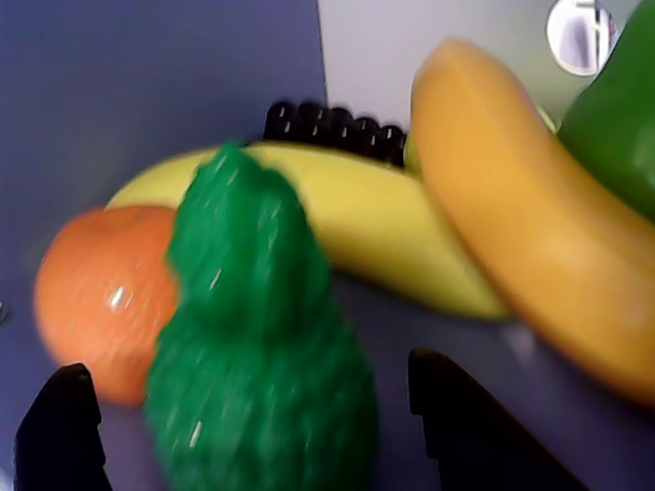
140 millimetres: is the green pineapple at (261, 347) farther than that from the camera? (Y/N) N
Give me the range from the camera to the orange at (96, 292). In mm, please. 154
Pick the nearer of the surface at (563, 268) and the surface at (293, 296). surface at (293, 296)
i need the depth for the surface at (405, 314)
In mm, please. 197
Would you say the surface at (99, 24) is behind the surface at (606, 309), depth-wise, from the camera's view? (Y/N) Y
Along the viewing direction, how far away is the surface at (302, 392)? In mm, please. 105
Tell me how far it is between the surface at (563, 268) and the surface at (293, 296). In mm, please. 66
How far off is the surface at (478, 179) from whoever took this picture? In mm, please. 159
